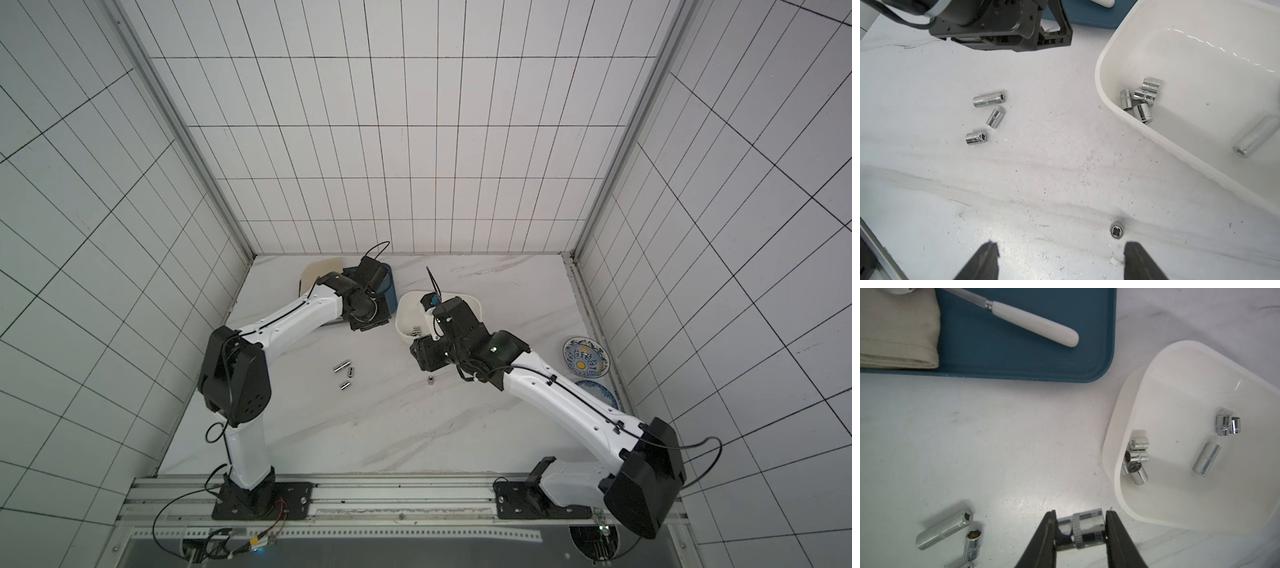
The off-center distance of the upright socket at (1116, 231) from the gripper centerline is 6cm right.
For the fingertips to be even with the upright socket at (1116, 231), the arm must advance 11cm.
